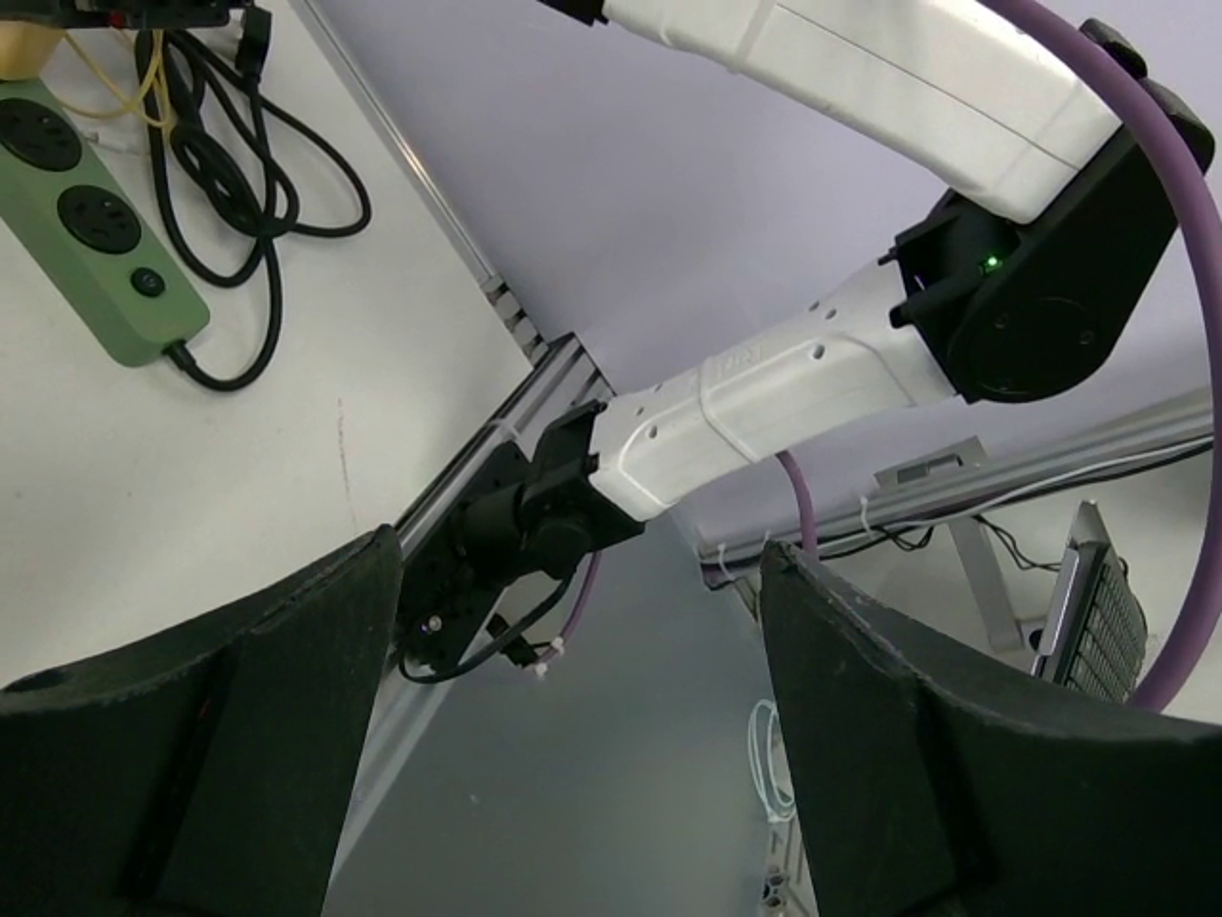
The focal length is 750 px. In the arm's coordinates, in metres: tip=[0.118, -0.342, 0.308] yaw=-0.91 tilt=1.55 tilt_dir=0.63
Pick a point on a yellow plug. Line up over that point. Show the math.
Yellow plug: at (31, 56)
Spot straight below the gripper: left of the image
Offset right in the image ≈ -0.138 m, ignoring height (the point only appears right of the landing spot because of the viewpoint)
Offset up in the image ≈ 0.276 m
Image right, in the arm's axes = (cos(yaw), sin(yaw)) = (cos(-0.91), sin(-0.91)) = (0.614, -0.790)
Image up, in the arm's axes = (-sin(yaw), cos(yaw)) = (0.790, 0.614)
Move = offset right × image right + offset up × image up = -0.138 × (0.614, -0.790) + 0.276 × (0.790, 0.614) = (0.133, 0.278) m
Goal = tip + move = (0.118, -0.342) + (0.133, 0.278) = (0.251, -0.064) m
Length of the move = √(0.133² + 0.278²) = 0.308 m
Lined up already (within 0.02 m)? 0.308 ≥ 0.02, so no
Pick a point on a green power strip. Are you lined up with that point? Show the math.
Green power strip: at (65, 209)
Spot straight below the gripper: left of the image
Offset right in the image ≈ -0.094 m, ignoring height (the point only appears right of the landing spot because of the viewpoint)
Offset up in the image ≈ 0.233 m
Image right, in the arm's axes = (cos(yaw), sin(yaw)) = (cos(-0.91), sin(-0.91)) = (0.614, -0.790)
Image up, in the arm's axes = (-sin(yaw), cos(yaw)) = (0.790, 0.614)
Move = offset right × image right + offset up × image up = -0.094 × (0.614, -0.790) + 0.233 × (0.790, 0.614) = (0.126, 0.217) m
Goal = tip + move = (0.118, -0.342) + (0.126, 0.217) = (0.244, -0.125) m
Length of the move = √(0.126² + 0.217²) = 0.251 m
Lined up (within 0.02 m)? 0.251 ≥ 0.02, so no
